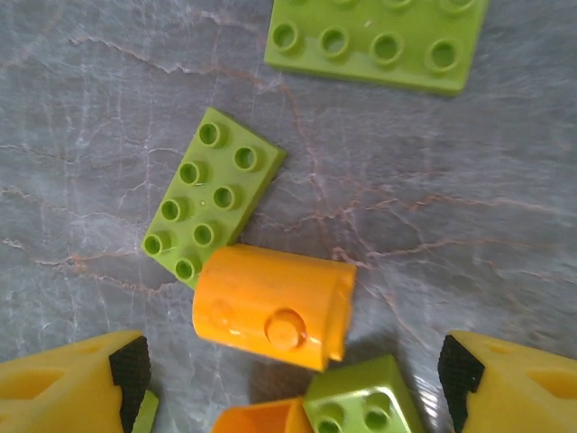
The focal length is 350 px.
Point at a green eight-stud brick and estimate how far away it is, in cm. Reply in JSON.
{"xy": [212, 194], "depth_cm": 12.5}
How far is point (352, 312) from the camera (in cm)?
12.9
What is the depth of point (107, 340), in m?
0.082
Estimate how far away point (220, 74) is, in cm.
13.3
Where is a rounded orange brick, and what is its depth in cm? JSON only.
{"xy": [270, 307], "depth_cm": 10.6}
